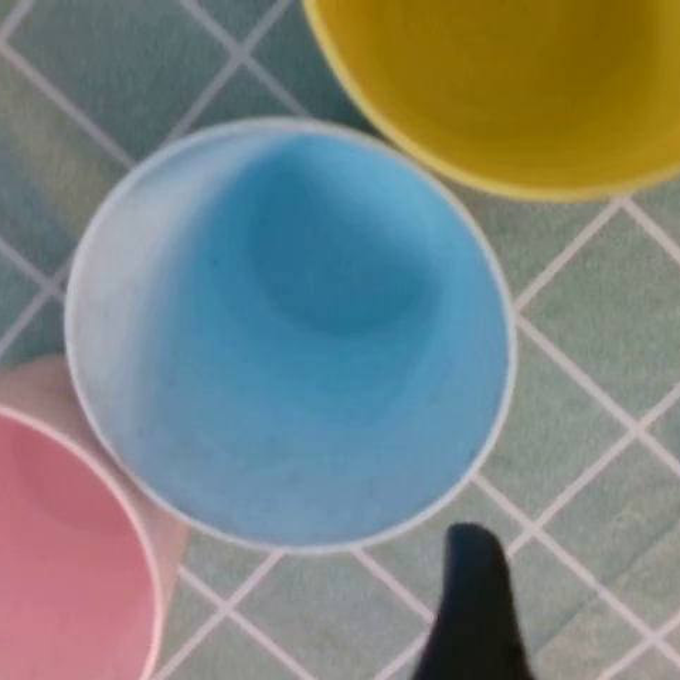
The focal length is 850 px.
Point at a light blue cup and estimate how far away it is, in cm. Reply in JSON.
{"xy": [291, 329], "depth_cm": 23.3}
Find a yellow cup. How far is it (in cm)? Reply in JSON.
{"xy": [543, 99], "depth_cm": 21.3}
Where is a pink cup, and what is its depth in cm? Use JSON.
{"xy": [36, 560], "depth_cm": 23.6}
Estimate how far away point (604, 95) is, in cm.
19.4
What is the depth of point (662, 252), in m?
0.24
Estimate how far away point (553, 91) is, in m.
0.21
